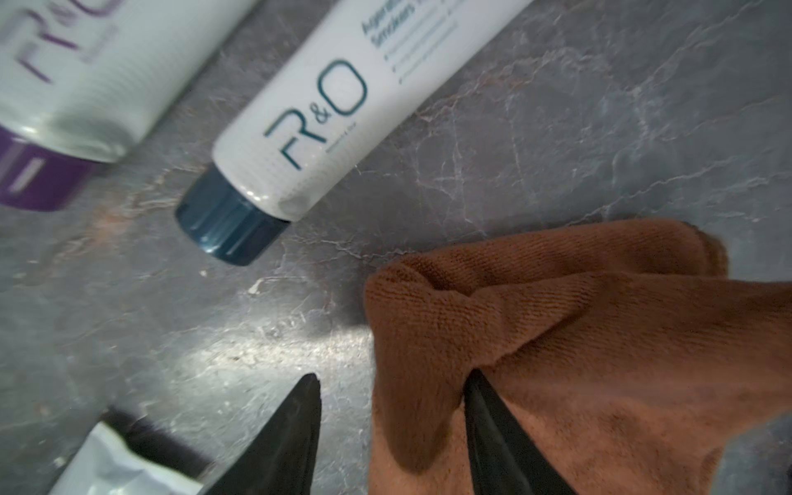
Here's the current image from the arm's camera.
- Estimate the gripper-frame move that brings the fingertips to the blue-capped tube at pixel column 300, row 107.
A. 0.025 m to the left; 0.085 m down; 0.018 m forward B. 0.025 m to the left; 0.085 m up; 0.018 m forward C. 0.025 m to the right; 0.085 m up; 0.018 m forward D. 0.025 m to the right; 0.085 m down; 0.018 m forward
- B. 0.025 m to the left; 0.085 m up; 0.018 m forward
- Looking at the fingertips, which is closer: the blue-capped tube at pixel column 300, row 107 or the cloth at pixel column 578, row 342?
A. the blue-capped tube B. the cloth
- B. the cloth
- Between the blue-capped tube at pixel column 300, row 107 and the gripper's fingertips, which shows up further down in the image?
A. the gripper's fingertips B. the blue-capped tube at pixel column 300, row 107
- A. the gripper's fingertips
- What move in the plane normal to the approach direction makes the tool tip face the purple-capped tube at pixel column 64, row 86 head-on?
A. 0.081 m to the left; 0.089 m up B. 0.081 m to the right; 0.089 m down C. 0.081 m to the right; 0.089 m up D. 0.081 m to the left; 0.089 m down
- A. 0.081 m to the left; 0.089 m up
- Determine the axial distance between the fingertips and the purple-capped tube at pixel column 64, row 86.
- 0.014 m
